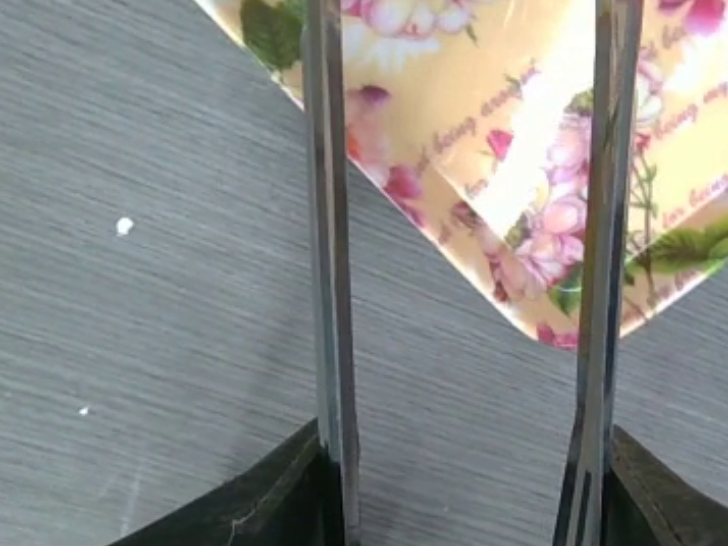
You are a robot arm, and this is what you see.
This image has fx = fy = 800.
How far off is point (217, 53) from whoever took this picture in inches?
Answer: about 7.9 inches
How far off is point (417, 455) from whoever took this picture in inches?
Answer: about 10.0 inches
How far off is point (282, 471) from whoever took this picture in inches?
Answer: about 4.4 inches
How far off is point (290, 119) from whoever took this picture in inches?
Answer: about 8.1 inches
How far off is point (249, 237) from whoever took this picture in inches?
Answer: about 8.7 inches
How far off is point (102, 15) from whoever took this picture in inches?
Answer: about 7.7 inches
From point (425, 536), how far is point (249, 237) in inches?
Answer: about 4.8 inches
